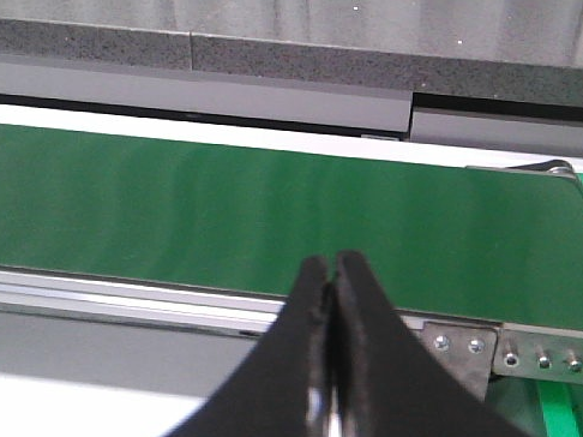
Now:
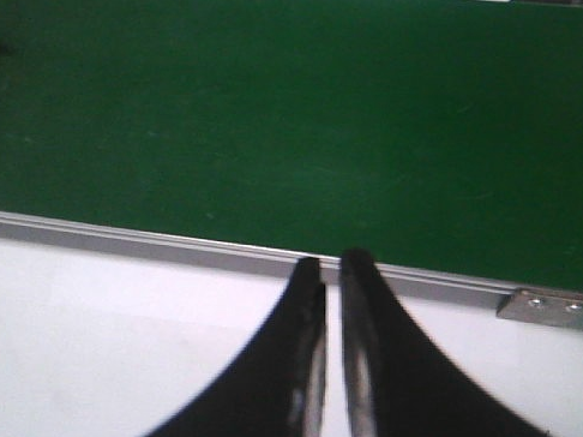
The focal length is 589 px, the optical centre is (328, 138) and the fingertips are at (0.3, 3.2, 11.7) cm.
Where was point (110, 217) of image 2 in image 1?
[26, 262]
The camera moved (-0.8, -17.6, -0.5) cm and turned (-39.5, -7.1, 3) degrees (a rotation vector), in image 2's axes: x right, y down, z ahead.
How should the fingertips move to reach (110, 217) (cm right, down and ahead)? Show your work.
Match in image 1: (26, 262)
Lens distortion: small
Without the rotation = (26, 262) rotated by (39.5, 7.1, -3) degrees = (88, -150)
Parallax in y = -150 - 217 = -367 px
Pixels from centre = -150 - 138 = -288 px
Depth = (focal length * move down - pixels from centre * move ahead) / parallax = (589 * (-17.6) - (-288) * (-0.5)) / (-367) = (-10366.4 - 144) / (-367) = -10510.4 / (-367) = 28.6 cm
Right of the camera = (x - centre x) * depth / focal length = (110 - 328) * 28.6 / 589 = -10.6 cm
Down from the camera = (y - centre y) * depth / focal length = (217 - 138) * 28.6 / 589 = 3.8 cm
From the fingertips = (right, down, depth) - fingertips = (-10.6, 3.8, 28.6) - (0.3, 3.2, 11.7) = (-10.9, 0.6, 16.9) cm
Is that point where the fingertips would close? no
